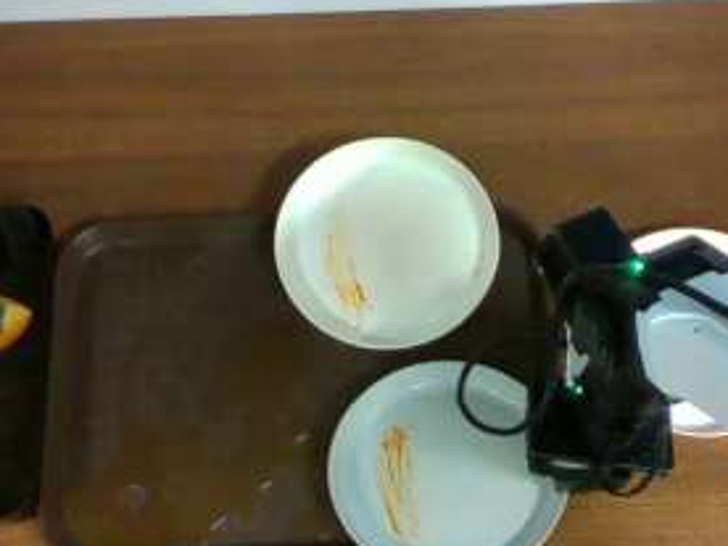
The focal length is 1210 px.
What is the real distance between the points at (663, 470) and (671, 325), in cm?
21.3
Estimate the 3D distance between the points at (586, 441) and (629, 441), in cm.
2.9
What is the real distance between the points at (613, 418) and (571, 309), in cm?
7.5
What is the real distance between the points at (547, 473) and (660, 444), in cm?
8.2
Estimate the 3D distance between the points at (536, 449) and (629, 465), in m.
0.065
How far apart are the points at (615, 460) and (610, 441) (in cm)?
2.7
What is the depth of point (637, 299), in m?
0.655
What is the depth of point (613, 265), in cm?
74.8
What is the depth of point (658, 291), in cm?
65.6
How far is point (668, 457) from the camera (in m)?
0.828
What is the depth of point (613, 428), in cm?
78.4
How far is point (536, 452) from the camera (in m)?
0.811
